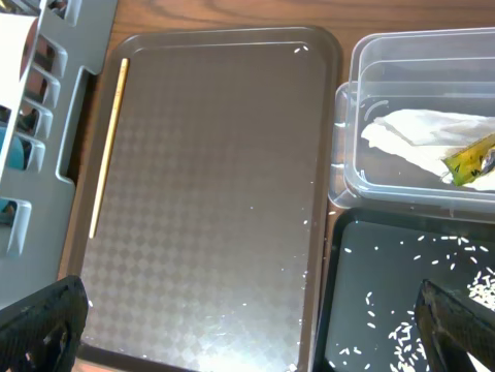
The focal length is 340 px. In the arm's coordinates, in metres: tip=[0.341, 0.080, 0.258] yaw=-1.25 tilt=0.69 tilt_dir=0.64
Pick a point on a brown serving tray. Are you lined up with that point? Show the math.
Brown serving tray: pixel (219, 207)
Going straight down, the gripper lands at: (311, 274)
Gap right in the image ≈ -0.101 m
Gap up in the image ≈ 0.073 m
Image right, in the arm's axes = (cos(yaw), sin(yaw)) = (cos(-1.25), sin(-1.25)) = (0.315, -0.949)
Image up, in the arm's axes = (-sin(yaw), cos(yaw)) = (0.949, 0.315)
Move = gap right · image right + gap up · image up = -0.101 · (0.315, -0.949) + 0.073 · (0.949, 0.315) = (0.037, 0.119) m
Target = tip + move = (0.341, 0.080) + (0.037, 0.119) = (0.378, 0.199) m
Length of the move = √(0.037² + 0.119²) = 0.125 m
Lined up (within 0.02 m)? 0.125 ≥ 0.02, so no
